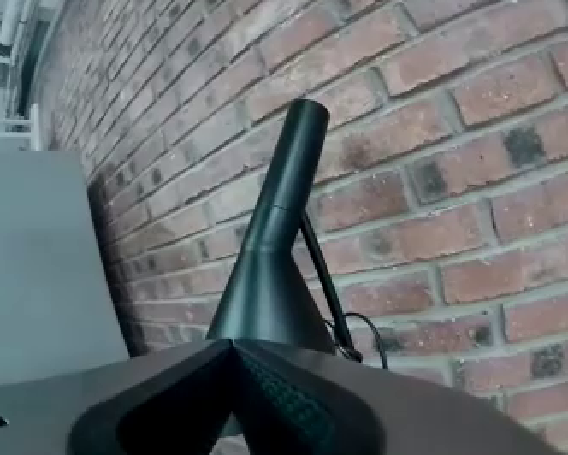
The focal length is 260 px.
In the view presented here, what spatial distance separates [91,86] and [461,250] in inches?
37.84

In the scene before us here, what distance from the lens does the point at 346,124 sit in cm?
29.1

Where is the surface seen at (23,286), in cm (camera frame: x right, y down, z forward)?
(-53.3, 13.7, 37.4)

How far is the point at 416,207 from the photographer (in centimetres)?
27.1

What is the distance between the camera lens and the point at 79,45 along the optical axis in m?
0.632

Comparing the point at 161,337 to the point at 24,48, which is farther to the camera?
the point at 24,48

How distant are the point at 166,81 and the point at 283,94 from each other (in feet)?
0.890

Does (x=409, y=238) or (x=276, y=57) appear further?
(x=276, y=57)

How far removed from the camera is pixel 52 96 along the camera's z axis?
2.742 feet

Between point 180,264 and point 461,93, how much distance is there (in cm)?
50.6

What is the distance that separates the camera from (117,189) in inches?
22.57

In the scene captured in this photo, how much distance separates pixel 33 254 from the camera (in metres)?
0.405

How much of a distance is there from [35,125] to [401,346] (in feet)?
4.678

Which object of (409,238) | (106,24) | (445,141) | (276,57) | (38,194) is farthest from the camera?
(106,24)

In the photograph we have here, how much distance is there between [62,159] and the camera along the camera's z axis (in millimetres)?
489

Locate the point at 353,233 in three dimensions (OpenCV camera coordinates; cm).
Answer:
(8.3, 0.8, 31.0)

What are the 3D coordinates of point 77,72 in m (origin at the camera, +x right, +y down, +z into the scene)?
(-0.717, -0.551, 0.648)

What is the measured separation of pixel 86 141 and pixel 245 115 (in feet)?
2.131

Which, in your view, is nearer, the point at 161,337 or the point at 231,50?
the point at 231,50

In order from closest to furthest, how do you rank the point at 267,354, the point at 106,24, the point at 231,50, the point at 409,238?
the point at 267,354 → the point at 409,238 → the point at 231,50 → the point at 106,24

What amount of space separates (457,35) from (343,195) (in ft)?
0.723

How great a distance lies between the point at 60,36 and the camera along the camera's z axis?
74.9cm

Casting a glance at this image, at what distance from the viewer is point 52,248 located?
443 millimetres
